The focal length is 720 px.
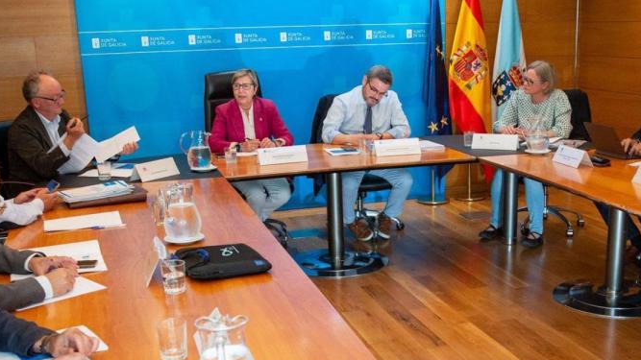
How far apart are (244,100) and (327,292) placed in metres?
1.35

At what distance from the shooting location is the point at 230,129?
15.4 ft

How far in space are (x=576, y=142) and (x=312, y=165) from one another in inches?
60.3

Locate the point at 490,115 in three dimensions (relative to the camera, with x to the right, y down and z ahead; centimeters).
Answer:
(147, -55, 634)

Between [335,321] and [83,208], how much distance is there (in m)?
1.73

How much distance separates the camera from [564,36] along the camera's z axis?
6550mm

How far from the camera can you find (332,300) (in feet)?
13.1

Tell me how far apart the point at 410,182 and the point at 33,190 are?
8.82 feet

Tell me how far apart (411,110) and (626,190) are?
3.03 metres

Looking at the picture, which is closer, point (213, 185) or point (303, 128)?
point (213, 185)

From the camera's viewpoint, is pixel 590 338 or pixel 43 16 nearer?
pixel 590 338

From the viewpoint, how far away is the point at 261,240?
101 inches

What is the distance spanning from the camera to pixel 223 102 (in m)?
4.87

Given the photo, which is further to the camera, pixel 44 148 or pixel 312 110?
pixel 312 110

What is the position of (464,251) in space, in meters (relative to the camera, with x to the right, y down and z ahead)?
(0.96, 0.48, 4.85)

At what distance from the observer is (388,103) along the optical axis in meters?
5.03

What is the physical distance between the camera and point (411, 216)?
581cm

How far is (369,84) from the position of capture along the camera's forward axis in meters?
4.72

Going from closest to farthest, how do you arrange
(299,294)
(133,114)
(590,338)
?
(299,294)
(590,338)
(133,114)

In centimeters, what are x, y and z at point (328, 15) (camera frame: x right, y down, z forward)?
(6, -131, 583)

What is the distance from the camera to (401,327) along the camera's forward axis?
3604 millimetres

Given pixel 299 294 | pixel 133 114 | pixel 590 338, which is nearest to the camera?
pixel 299 294

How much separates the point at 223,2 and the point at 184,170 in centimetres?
202
